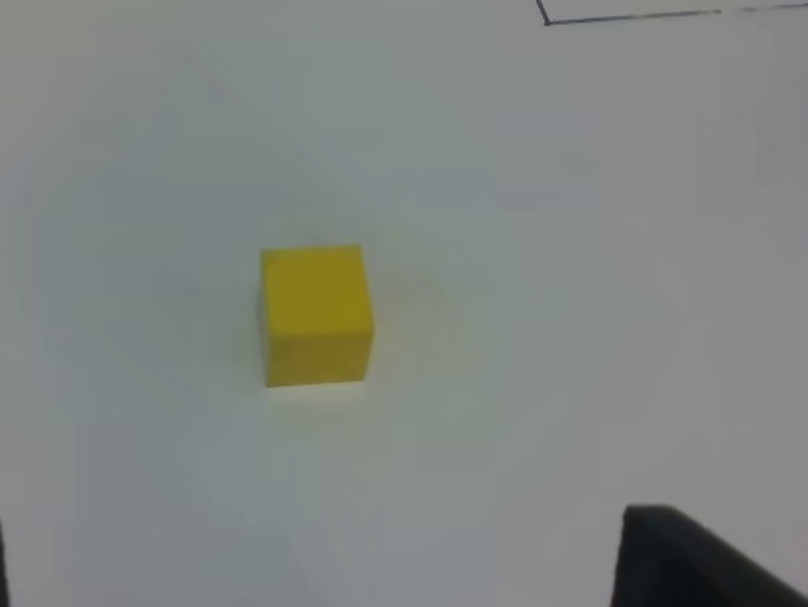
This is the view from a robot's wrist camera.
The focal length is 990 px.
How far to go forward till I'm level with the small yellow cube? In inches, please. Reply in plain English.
9.0in more.
